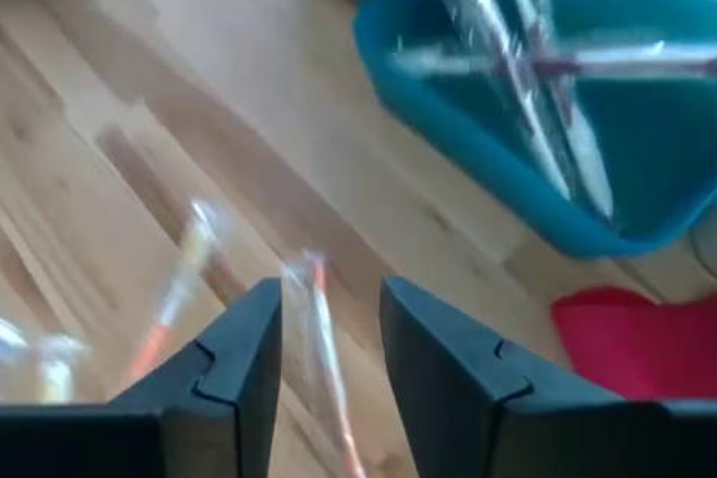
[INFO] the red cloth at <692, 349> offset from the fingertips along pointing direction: 0.098 m
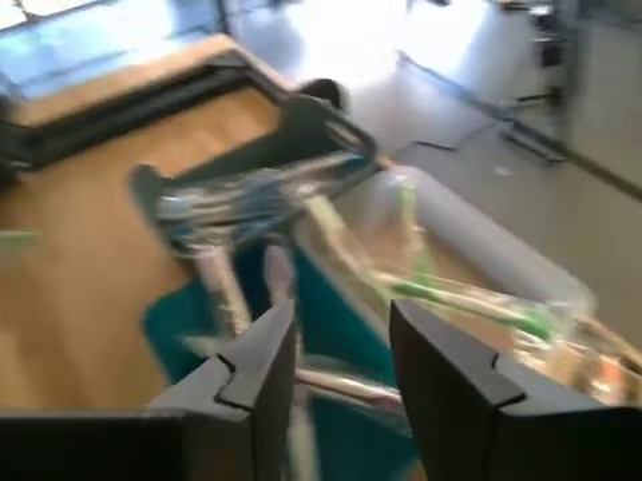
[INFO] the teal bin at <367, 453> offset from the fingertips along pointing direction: 0.105 m
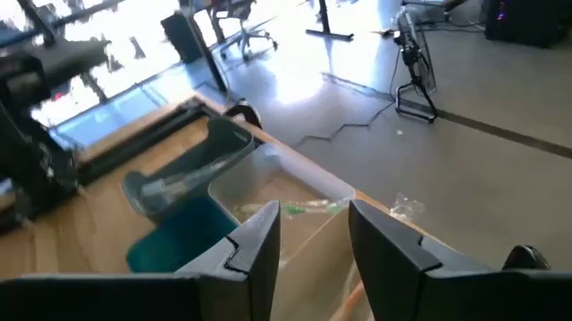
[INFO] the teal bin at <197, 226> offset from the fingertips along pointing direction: 0.270 m
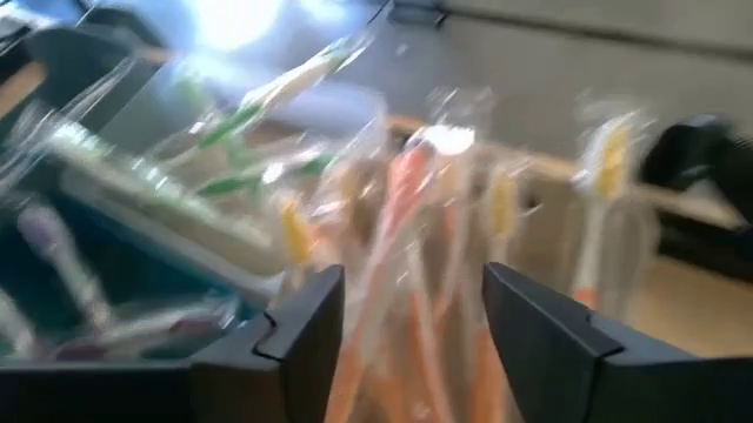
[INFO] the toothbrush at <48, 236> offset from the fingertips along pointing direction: 0.098 m
